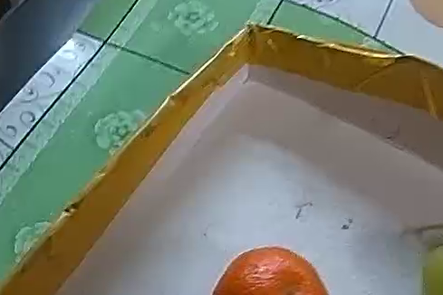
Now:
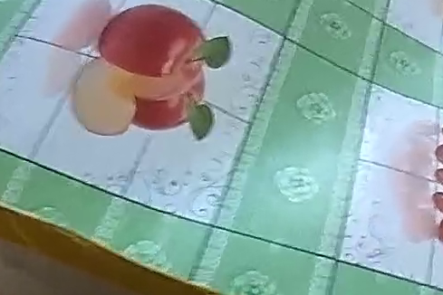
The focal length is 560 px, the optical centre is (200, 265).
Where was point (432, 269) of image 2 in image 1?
out of view
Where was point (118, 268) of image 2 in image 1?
out of view
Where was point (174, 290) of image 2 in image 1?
out of view
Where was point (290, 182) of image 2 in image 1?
out of view
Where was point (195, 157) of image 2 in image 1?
out of view
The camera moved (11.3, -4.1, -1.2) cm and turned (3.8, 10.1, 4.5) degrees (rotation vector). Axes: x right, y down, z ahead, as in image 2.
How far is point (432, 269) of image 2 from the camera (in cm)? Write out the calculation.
Match in image 1: out of view, so can't triangulate
Estimated depth ~ 25.6 cm
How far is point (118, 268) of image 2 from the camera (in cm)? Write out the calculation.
Match in image 1: out of view, so can't triangulate
Estimated depth ~ 20.0 cm
